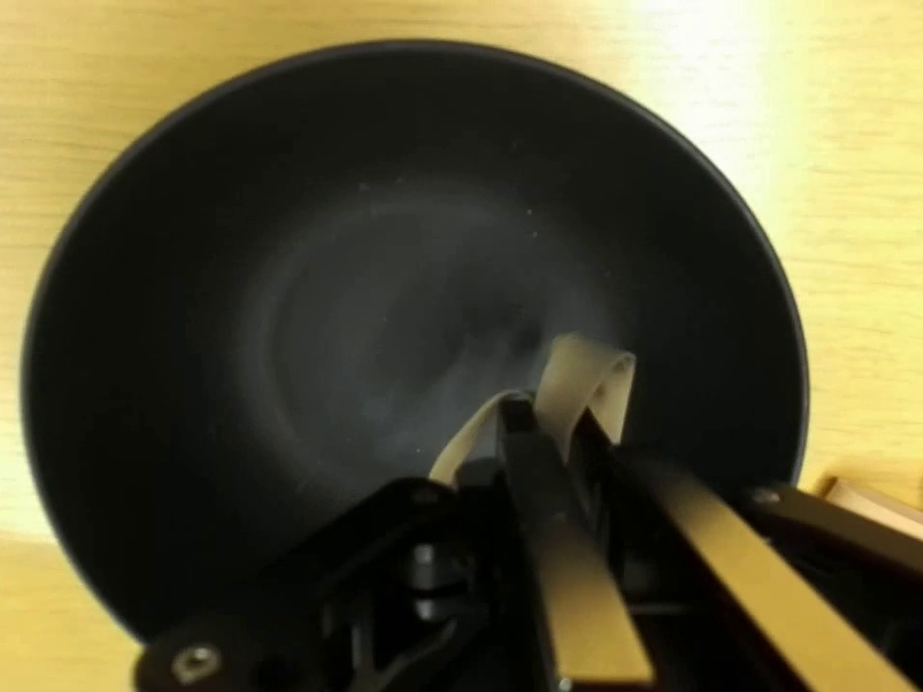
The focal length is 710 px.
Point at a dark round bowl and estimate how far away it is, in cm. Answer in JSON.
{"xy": [410, 205], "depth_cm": 19.4}
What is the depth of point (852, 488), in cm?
22.8
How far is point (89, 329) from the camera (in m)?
0.160
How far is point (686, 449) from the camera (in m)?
0.184
